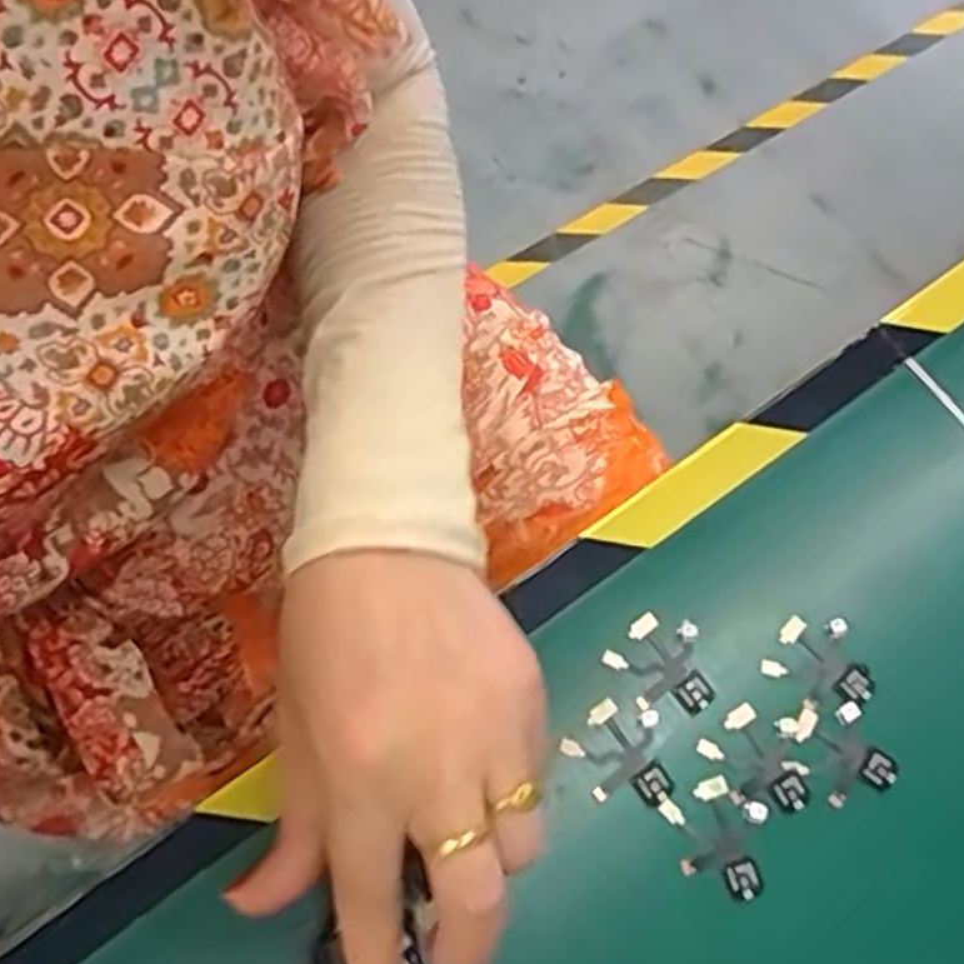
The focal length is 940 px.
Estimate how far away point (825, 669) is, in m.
0.32
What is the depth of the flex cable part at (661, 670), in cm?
31.6
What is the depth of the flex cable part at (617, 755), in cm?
30.4
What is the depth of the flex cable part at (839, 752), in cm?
30.9
